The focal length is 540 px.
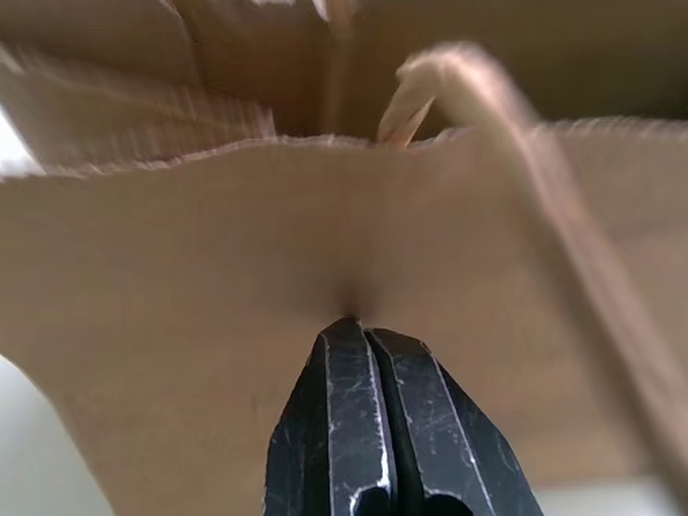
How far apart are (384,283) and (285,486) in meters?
0.043

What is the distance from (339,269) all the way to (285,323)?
0.052 feet

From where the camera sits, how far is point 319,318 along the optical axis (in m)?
0.098

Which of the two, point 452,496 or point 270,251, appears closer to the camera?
point 452,496

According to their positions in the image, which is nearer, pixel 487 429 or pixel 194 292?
pixel 487 429

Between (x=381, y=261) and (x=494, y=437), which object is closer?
(x=494, y=437)

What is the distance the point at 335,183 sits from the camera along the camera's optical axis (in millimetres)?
82

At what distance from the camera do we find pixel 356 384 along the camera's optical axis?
0.069 m

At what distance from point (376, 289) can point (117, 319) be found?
46 mm

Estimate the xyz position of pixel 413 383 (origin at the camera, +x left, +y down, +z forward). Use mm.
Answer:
(-9, 17, 70)

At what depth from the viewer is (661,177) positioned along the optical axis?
0.279 feet

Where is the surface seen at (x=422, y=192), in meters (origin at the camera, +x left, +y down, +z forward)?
(-0.012, -0.010, 0.084)

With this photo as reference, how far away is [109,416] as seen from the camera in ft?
0.360

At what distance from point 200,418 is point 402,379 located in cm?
6.0

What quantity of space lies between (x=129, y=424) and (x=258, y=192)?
0.065 m

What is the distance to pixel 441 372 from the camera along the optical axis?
0.074 meters

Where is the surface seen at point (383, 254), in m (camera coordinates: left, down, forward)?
(-0.007, 0.000, 0.091)

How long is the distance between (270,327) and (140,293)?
0.024m

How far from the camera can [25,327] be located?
0.089m

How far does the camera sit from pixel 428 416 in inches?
2.59

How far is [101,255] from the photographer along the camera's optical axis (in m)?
0.083
